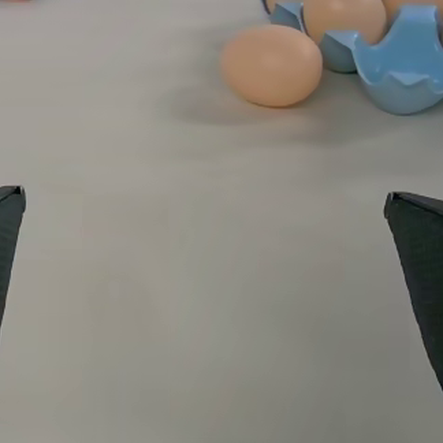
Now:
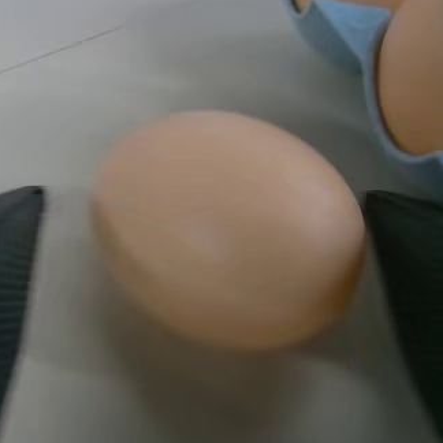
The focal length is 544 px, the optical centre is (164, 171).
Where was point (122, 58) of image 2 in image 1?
[190, 50]
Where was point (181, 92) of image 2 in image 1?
[221, 58]
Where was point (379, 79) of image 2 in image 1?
[304, 23]
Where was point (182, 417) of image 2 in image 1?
[248, 131]
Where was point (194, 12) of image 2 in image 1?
[220, 34]
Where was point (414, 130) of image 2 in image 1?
[319, 34]
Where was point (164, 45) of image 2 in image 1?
[209, 45]
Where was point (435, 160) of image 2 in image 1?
[326, 37]
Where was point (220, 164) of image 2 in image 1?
[251, 38]
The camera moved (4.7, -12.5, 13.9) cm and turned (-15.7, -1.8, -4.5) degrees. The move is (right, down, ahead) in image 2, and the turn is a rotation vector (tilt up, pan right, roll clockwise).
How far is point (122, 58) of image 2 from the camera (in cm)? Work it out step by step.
Same point in image 1: (190, 50)
Lens distortion: small
Without the rotation = (190, 50) rotated by (15.7, 1.8, 4.5) degrees = (228, -118)
Disparity in y = -118 - 58 = -176 px
Pixels from centre = -118 - 171 = -289 px
Depth = (focal length · move down - pixels from centre · move ahead) / disparity = (544 · (-12.5) - (-289) · 13.9) / (-176) = (-6800 - (-4017.1)) / (-176) = -2782.9 / (-176) = 15.8 cm
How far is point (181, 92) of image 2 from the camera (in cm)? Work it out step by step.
Same point in image 1: (221, 58)
Lens distortion: small
Without the rotation = (221, 58) rotated by (15.7, 1.8, 4.5) degrees = (261, -106)
Disparity in y = -106 - 92 = -198 px
Pixels from centre = -106 - 171 = -277 px
Depth = (focal length · move down - pixels from centre · move ahead) / disparity = (544 · (-12.5) - (-277) · 13.9) / (-198) = (-6800 - (-3850.3)) / (-198) = -2949.7 / (-198) = 14.9 cm
